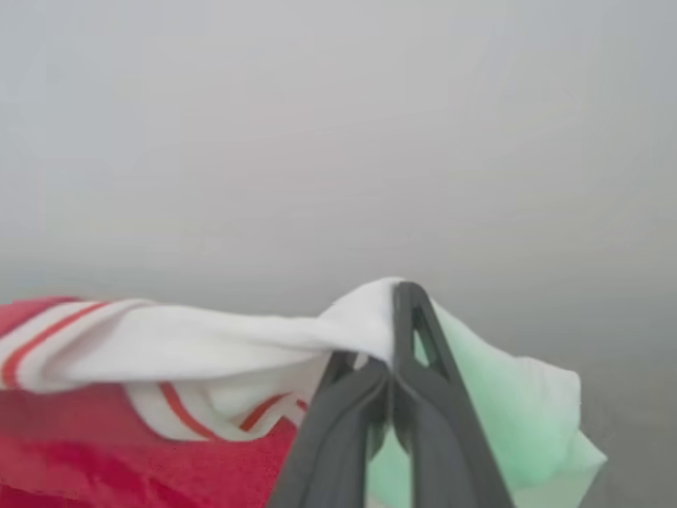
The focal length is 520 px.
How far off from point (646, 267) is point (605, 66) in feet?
0.598

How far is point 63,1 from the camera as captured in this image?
37.3 cm

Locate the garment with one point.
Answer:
[131, 462]

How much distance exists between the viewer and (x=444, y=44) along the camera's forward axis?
1.060 feet

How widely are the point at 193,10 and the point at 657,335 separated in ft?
1.531

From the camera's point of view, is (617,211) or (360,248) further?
(360,248)

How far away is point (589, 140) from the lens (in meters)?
0.342

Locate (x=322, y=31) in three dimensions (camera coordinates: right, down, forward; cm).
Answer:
(-1.1, -14.9, 33.9)

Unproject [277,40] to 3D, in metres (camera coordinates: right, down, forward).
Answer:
(-0.042, -0.148, 0.351)

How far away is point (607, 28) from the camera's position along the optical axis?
11.40 inches

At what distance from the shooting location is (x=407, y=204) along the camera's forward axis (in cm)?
42.4

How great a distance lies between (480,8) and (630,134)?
0.134m

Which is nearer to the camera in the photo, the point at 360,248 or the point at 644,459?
the point at 644,459

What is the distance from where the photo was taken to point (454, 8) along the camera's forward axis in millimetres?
306

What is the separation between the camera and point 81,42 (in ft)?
1.290

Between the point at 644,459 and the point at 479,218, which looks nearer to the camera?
the point at 644,459

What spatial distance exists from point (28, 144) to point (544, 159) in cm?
45.5

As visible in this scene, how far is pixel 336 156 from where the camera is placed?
0.409 m
